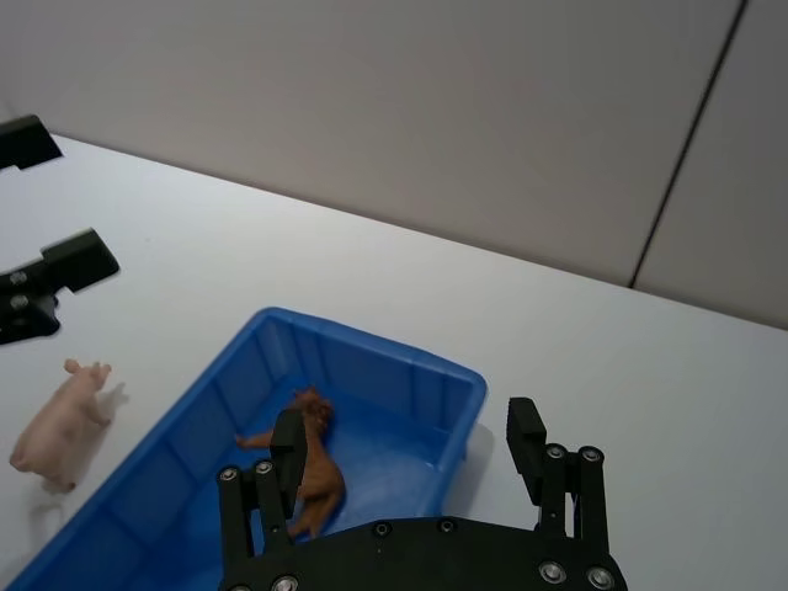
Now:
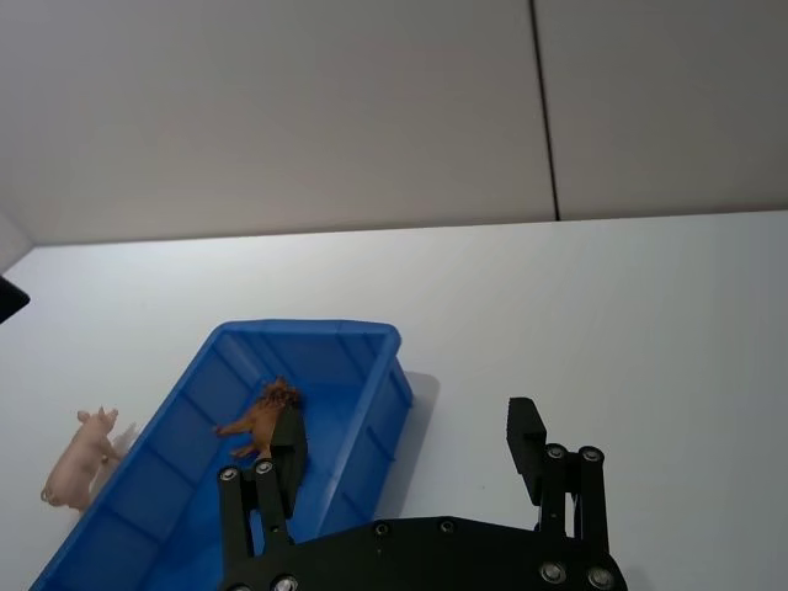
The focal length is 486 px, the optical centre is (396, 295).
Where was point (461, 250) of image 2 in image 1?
[527, 290]
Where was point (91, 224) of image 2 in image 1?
[100, 123]
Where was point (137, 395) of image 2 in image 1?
[130, 348]
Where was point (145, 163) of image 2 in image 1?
[193, 79]
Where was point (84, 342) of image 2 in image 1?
hidden
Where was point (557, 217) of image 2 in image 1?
[631, 284]
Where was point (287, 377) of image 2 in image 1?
[321, 383]
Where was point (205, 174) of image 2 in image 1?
[258, 113]
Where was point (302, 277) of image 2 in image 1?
[344, 264]
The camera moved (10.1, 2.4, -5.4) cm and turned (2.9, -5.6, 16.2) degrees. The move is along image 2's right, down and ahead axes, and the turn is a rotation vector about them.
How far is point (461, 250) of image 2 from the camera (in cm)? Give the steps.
In image 1: (527, 290)
Lens distortion: small
With the camera's turn undone = (527, 290) rotated by (-2.9, 5.6, -16.2) degrees = (575, 270)
Disparity in x = 575 - 461 = 114 px
Pixels from centre = 575 - 396 = 179 px
Depth = (focal length * move right - pixels from centre * move ahead) / disparity = (486 * 10.1 - 179 * (-5.4)) / 114 = (4908.6 - (-966.6)) / 114 = 5875.2 / 114 = 51.5 cm
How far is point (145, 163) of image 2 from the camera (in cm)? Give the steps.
In image 1: (193, 79)
Lens distortion: small
With the camera's turn undone = (193, 79) rotated by (-2.9, 5.6, -16.2) degrees = (204, 170)
Disparity in x = 204 - 145 = 59 px
Pixels from centre = 204 - 396 = -192 px
Depth = (focal length * move right - pixels from centre * move ahead) / disparity = (486 * 10.1 - (-192) * (-5.4)) / 59 = (4908.6 - 1036.8) / 59 = 3871.8 / 59 = 65.6 cm
